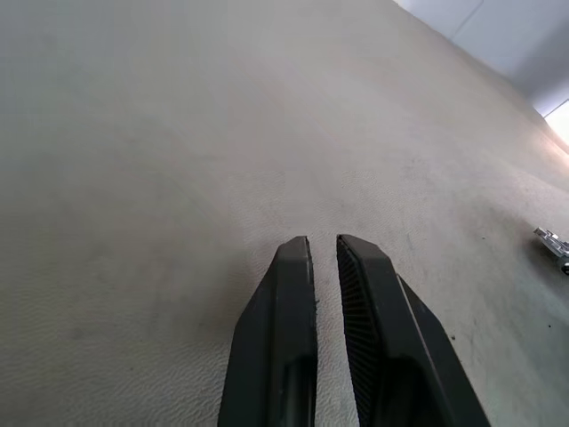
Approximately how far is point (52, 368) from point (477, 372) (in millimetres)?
127

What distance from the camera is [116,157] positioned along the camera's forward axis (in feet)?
0.341

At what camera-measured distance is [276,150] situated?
14.3 centimetres

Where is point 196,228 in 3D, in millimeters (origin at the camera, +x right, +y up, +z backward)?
(-26, -4, -103)

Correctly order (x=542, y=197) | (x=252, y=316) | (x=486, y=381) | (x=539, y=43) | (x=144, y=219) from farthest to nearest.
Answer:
(x=539, y=43), (x=542, y=197), (x=486, y=381), (x=144, y=219), (x=252, y=316)

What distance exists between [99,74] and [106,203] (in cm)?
5.4

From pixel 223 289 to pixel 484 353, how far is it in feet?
0.332

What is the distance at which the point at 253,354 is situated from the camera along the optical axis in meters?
0.061

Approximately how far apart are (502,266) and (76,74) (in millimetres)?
210

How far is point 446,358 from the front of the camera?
0.061 meters

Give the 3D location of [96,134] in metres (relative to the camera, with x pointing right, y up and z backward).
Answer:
(-0.058, 0.025, -0.105)

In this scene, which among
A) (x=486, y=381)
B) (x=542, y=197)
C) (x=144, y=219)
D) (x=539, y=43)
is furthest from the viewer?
(x=539, y=43)

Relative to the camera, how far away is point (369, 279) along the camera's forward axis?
72 mm

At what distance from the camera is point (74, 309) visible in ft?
0.251

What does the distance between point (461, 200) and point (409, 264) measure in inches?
3.61

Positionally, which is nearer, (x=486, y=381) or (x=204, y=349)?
(x=204, y=349)

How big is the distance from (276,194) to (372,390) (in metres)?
0.077

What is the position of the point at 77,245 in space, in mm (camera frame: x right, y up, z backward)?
(-51, -7, -84)

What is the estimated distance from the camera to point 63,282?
0.079 meters

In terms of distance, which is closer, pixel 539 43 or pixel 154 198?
pixel 154 198

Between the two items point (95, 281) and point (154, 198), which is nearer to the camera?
point (95, 281)

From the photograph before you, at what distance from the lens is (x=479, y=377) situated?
0.390ft

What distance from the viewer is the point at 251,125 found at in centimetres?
14.5
